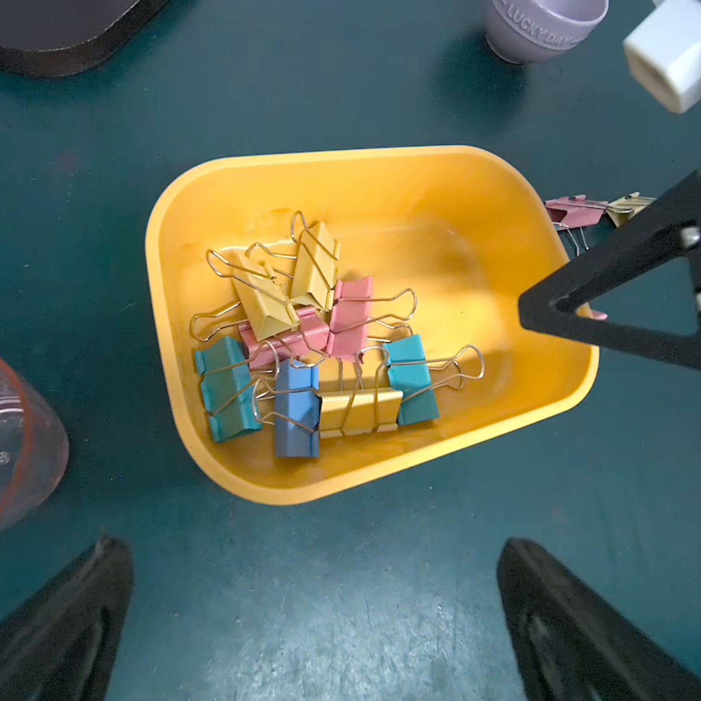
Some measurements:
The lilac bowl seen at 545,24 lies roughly 44 centimetres from the fingertips.
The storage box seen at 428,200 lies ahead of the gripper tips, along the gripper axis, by 23 centimetres.
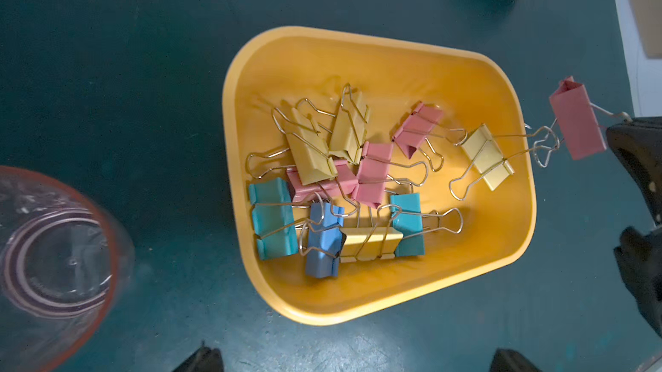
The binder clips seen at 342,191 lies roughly 13 centimetres from the fingertips.
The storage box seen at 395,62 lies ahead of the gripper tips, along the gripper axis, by 18 centimetres.
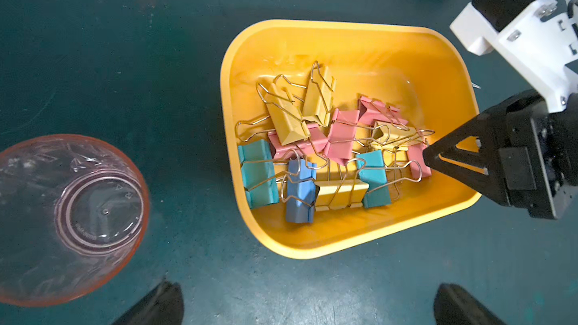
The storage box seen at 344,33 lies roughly 20 centimetres from the fingertips.
